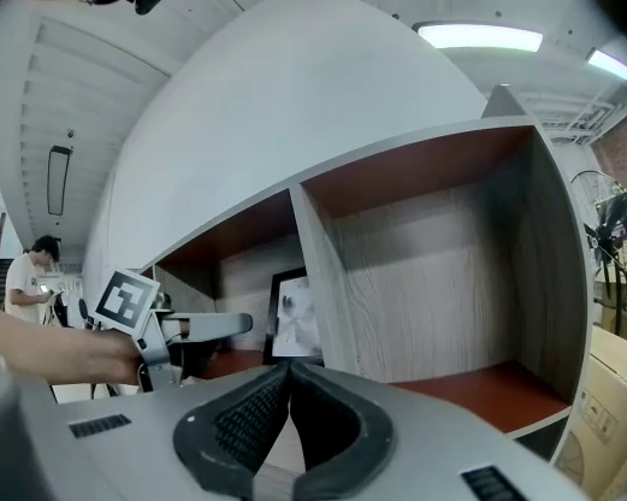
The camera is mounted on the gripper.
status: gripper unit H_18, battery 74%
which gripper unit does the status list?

H_18

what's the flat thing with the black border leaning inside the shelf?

a framed picture

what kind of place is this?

it's an indoor room with a shelf unit against a white wall and bright lights on the ceiling.

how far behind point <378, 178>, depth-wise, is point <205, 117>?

28.5 cm

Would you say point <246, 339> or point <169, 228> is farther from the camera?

point <169, 228>

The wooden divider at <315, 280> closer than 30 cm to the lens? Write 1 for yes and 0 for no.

1

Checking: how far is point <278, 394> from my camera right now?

8.0 cm

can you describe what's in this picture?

a wide-angle view from a gripper shows a wood-grain shelf with reddish-brown surfaces and a black-framed picture inside, with someone's arm and another gripper with a square marker on the left and a person in a white shirt in the background.

